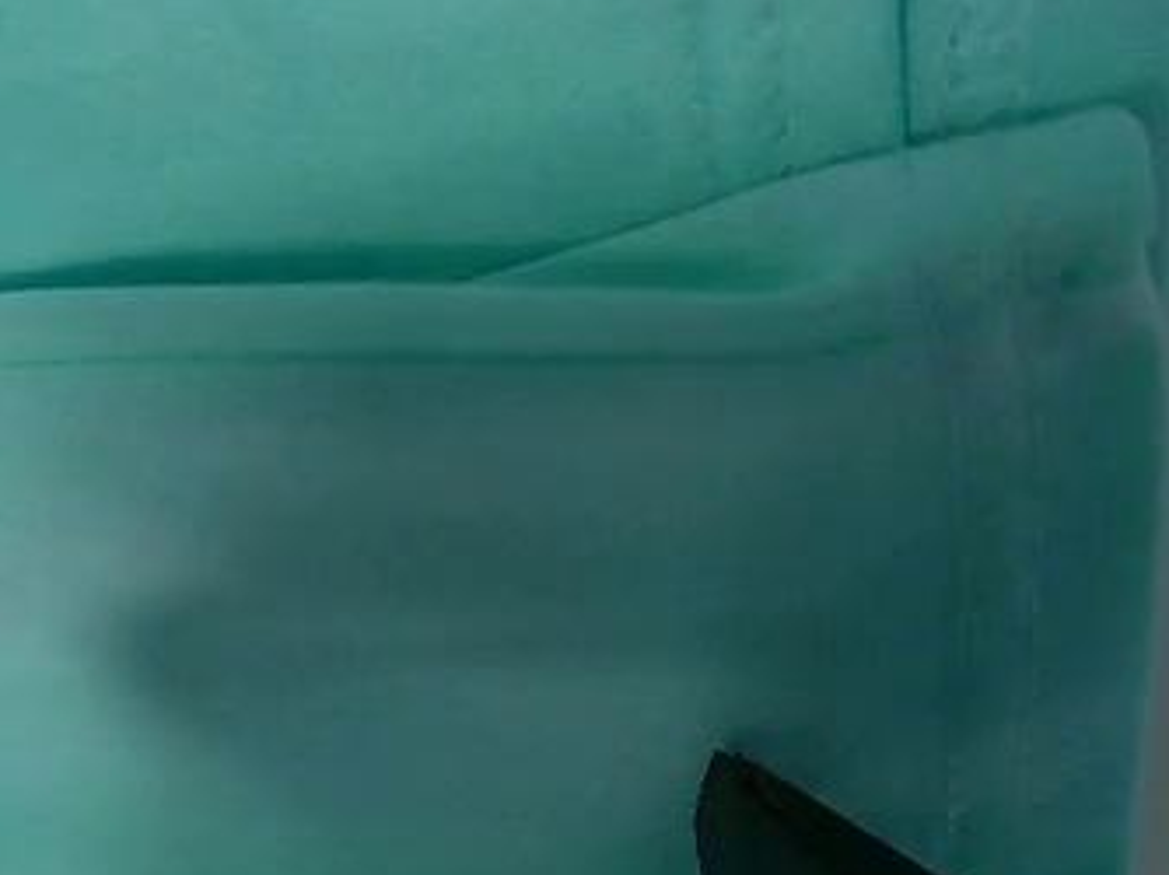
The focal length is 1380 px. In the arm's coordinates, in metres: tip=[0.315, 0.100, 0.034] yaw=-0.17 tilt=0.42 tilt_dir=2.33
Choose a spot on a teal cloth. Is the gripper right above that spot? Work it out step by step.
Teal cloth: pixel (292, 316)
Going straight down, the gripper lands at: (392, 682)
Offset right in the picture ~ -0.010 m
Offset up in the picture ~ 0.045 m
Picture right, in the arm's axes = (cos(yaw), sin(yaw)) = (cos(-0.17), sin(-0.17)) = (0.986, -0.169)
Picture up, in the arm's axes = (-sin(yaw), cos(yaw)) = (0.169, 0.986)
Move = offset right * picture right + offset up * picture up = -0.010 * (0.986, -0.169) + 0.045 * (0.169, 0.986) = (-0.002, 0.046) m
Goal = tip + move = (0.315, 0.100) + (-0.002, 0.046) = (0.313, 0.146) m
Length of the move = sqrt((-0.002)**2 + 0.046**2) = 0.046 m
Lined up (within 0.02 m)? 0.046 >= 0.02, so no
